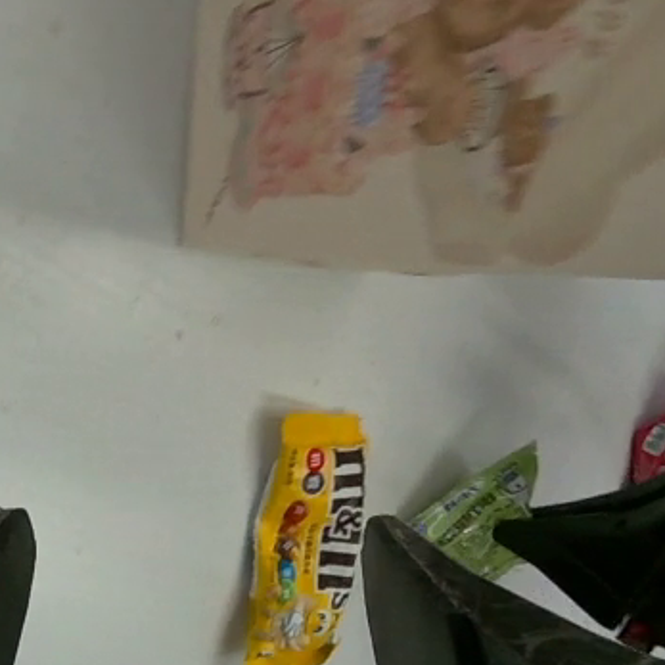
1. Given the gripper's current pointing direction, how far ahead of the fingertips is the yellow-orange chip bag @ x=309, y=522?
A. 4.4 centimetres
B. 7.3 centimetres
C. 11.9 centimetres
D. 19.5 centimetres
C
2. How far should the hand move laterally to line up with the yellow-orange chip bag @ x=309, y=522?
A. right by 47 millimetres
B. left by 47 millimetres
A
